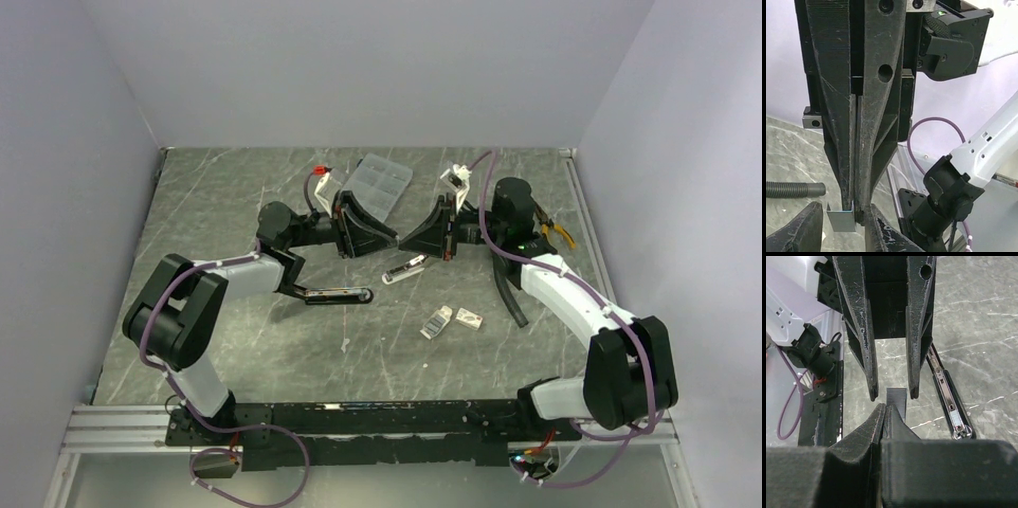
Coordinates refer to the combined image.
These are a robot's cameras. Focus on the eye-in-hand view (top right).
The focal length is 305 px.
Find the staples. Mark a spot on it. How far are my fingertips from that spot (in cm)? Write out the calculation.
Where the fingertips would meet: at (842, 206), depth ~ 14.9 cm
Staples: at (842, 220), depth ~ 15.8 cm
Forward = object depth - fingertip depth = 15.8 - 14.9 = 0.9 cm
Right of the fingertips ~ -0.1 cm
Down from the fingertips ~ 0.8 cm
Straight-line distance = sqrt(forward**2 + right**2 + down**2) = sqrt(0.9**2 + (-0.1)**2 + 0.8**2) = 1.2 cm
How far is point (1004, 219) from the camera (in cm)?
74.4
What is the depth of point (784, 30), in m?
0.61
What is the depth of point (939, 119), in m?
0.74
